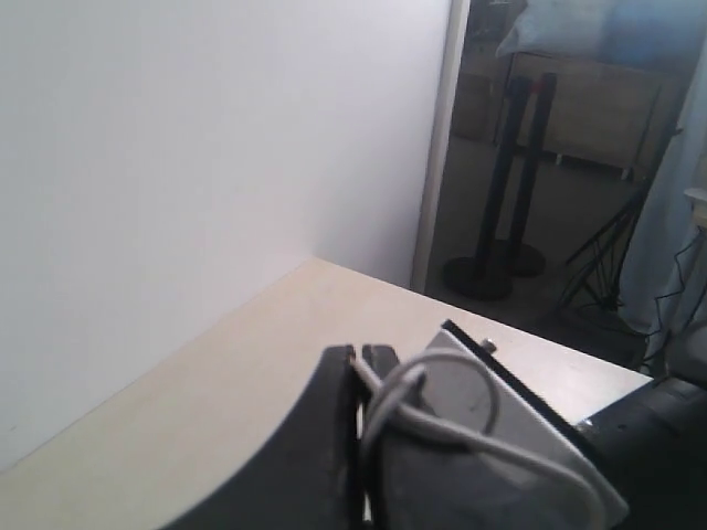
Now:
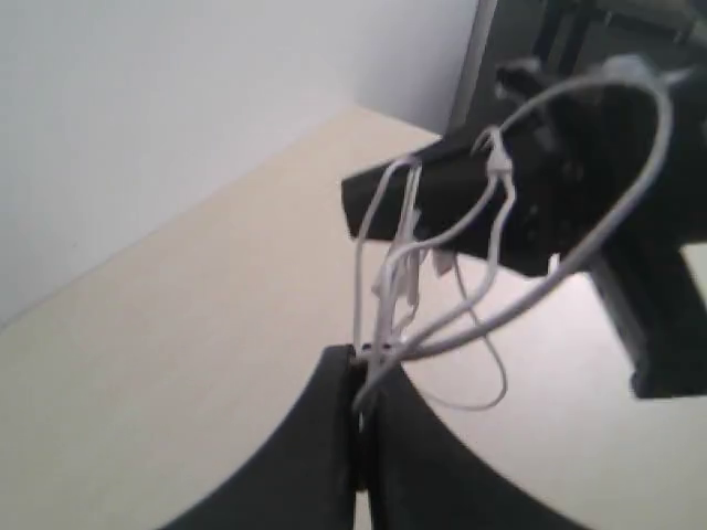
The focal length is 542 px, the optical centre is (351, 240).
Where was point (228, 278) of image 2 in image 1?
[175, 451]
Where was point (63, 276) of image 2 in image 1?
[1, 460]
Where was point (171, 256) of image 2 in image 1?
[118, 430]
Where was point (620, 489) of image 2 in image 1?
out of view
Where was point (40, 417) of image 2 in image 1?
out of view
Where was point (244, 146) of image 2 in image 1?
[201, 307]
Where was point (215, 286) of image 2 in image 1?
[162, 461]
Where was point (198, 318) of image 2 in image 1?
[140, 500]
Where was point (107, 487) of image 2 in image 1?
out of view
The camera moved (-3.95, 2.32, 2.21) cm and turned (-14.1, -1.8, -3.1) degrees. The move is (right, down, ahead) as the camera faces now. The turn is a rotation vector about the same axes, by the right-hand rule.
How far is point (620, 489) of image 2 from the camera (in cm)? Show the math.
In image 1: out of view, so can't triangulate
Depth by eye ≈ 46.6 cm
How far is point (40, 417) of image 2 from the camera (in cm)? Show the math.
In image 1: out of view, so can't triangulate
Depth by eye ≈ 46.3 cm
